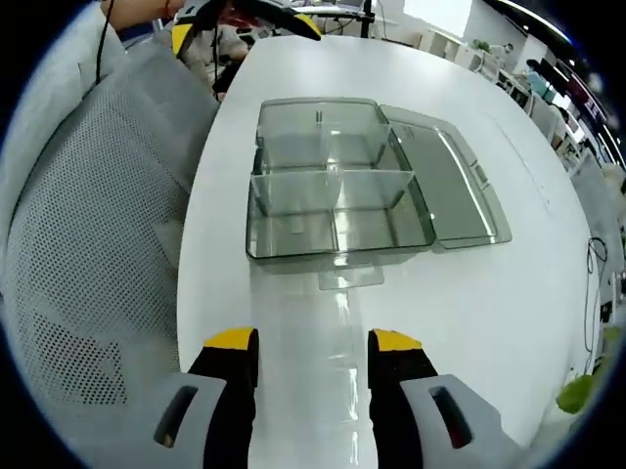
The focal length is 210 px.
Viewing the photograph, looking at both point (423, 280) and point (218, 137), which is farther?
point (218, 137)

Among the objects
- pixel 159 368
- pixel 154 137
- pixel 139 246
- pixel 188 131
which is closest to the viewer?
pixel 159 368

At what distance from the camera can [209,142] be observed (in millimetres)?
209

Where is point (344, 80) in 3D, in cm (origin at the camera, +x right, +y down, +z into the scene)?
(5.3, -27.0, 27.4)

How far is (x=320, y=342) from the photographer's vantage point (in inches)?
5.24

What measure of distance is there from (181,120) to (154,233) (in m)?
0.152

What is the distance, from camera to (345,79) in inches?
10.87

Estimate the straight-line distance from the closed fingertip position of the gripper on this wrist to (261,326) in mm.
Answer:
43

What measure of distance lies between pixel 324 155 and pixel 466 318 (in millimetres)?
199

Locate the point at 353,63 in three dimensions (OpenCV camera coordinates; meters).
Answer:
(0.085, -0.371, 0.315)

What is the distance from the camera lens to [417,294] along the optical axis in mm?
146

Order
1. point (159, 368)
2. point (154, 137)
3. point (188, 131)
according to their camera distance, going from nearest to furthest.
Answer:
point (159, 368) < point (154, 137) < point (188, 131)

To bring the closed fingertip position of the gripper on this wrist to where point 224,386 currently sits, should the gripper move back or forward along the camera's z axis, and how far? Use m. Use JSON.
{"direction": "back", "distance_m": 0.073}

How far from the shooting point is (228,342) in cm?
7.9

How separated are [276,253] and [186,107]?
23.7 cm

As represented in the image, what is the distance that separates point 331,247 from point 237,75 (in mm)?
392

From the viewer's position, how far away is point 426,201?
148 mm

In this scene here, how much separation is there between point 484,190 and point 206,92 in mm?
388

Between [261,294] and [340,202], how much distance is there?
94 millimetres

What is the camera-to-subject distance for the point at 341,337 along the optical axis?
0.135 m

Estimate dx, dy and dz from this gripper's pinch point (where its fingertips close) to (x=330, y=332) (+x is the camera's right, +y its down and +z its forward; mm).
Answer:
(8, 5, 11)

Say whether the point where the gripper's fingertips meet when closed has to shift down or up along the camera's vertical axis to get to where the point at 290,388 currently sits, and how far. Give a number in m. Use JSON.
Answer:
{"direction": "down", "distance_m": 0.045}

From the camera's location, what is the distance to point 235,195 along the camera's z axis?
17.8cm

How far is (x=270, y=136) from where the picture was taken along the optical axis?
149 millimetres

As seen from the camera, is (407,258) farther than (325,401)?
Yes

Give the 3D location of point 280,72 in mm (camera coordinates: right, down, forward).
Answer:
(-62, -308, 288)

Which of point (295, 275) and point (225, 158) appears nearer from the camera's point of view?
point (295, 275)
